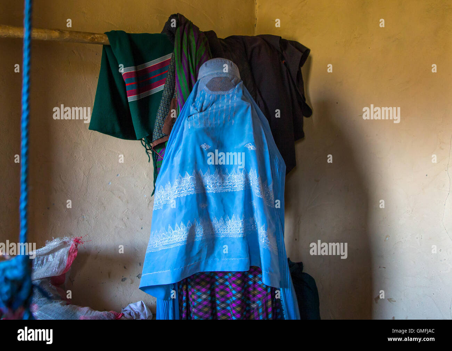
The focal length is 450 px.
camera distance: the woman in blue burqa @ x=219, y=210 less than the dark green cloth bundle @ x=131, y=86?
Yep
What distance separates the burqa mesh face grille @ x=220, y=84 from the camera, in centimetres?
210.7 centimetres, roughly.
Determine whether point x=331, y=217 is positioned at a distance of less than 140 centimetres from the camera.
Nope
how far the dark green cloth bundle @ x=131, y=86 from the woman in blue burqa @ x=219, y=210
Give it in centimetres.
Just about 81.6 centimetres.
